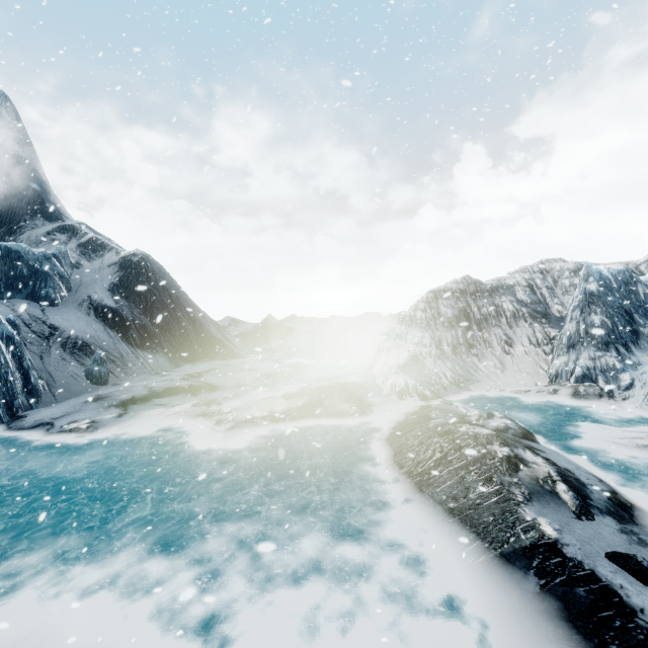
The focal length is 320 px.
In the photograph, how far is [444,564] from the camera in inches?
195

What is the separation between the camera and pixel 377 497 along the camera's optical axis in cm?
688

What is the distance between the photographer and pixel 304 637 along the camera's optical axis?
410 centimetres

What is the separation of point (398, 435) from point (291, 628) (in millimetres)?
5544

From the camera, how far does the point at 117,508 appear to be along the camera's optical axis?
7375 mm

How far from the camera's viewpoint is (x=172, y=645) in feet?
13.4

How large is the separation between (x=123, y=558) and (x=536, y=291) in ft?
70.4

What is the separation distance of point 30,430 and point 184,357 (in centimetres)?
1353

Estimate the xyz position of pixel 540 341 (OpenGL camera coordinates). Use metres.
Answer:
(10.47, -0.86, -15.70)

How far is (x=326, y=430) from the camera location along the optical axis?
10875mm

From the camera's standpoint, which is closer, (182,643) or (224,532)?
(182,643)

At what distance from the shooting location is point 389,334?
18797 millimetres

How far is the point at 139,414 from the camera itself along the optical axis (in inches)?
542

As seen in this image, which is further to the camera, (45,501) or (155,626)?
(45,501)

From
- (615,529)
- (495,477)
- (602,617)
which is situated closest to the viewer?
(602,617)

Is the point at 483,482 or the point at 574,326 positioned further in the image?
the point at 574,326

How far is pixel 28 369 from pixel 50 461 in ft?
31.3

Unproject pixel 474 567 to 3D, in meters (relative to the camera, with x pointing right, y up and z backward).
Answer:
(2.20, -3.56, -4.74)

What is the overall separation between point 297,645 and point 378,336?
121ft

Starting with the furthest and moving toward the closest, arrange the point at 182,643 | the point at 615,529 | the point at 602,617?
the point at 615,529 > the point at 182,643 > the point at 602,617

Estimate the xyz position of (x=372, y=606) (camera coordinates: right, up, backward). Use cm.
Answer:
(66, -387, -443)

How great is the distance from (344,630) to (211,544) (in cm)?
294

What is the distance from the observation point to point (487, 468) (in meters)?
6.39
